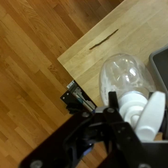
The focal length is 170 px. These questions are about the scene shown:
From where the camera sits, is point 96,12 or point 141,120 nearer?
point 141,120

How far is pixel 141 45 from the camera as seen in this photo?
0.390 m

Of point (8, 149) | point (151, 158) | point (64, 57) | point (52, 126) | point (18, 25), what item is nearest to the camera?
point (151, 158)

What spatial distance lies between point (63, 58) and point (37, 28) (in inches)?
40.54

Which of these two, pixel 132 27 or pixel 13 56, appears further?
pixel 13 56

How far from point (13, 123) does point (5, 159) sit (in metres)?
0.401

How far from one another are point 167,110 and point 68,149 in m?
0.079

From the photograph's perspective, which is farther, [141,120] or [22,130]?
[22,130]

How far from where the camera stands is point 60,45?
1.349 meters

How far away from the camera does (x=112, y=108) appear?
0.412 ft

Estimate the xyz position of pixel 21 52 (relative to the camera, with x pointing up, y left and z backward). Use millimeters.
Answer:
(252, 495, -1417)

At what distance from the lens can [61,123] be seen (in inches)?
59.47

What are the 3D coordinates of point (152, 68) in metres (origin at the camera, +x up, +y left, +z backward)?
(0.038, -0.163, -0.396)

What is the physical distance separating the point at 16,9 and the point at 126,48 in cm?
120.9

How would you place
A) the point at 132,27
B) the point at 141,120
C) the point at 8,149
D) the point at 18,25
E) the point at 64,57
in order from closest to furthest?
the point at 141,120 < the point at 132,27 < the point at 64,57 < the point at 18,25 < the point at 8,149

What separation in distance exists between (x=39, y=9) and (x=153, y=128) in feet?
4.510

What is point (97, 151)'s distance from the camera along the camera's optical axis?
4.929ft

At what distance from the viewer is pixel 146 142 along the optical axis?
0.094 metres

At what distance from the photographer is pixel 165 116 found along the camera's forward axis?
4.73 inches

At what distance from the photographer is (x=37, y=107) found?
4.973 ft

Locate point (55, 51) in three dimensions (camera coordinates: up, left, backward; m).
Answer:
(0.257, 0.220, -1.367)

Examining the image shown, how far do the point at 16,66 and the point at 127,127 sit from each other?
1483 mm

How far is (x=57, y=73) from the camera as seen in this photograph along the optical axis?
1.408 m
